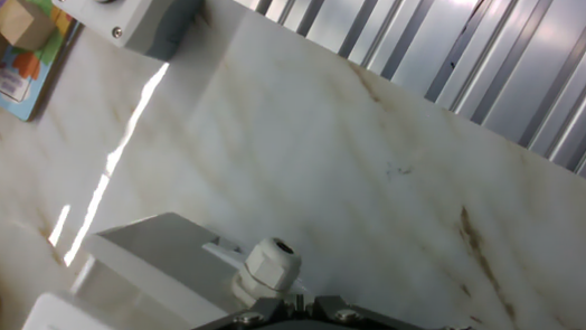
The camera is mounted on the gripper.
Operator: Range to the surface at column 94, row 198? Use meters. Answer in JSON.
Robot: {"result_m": 0.465}
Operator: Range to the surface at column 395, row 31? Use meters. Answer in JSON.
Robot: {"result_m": 0.405}
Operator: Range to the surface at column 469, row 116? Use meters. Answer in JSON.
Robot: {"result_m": 0.396}
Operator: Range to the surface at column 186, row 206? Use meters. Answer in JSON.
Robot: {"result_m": 0.448}
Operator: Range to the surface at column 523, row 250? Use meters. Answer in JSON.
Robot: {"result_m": 0.391}
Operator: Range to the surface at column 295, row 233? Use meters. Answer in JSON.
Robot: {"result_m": 0.429}
